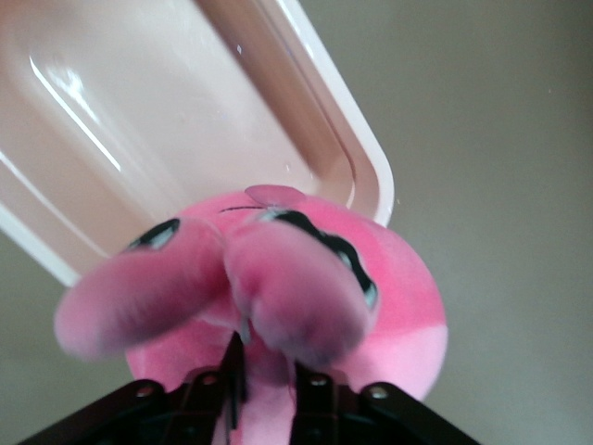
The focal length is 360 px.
How far off is the surface at (173, 396) from whoever took this picture in millimetres? 115mm.
Give me the range from the camera to the surface at (248, 179). Report lengths in millimetres. 391mm.
Given 160mm, is the surface at (196, 84) nearer the camera than that? No.
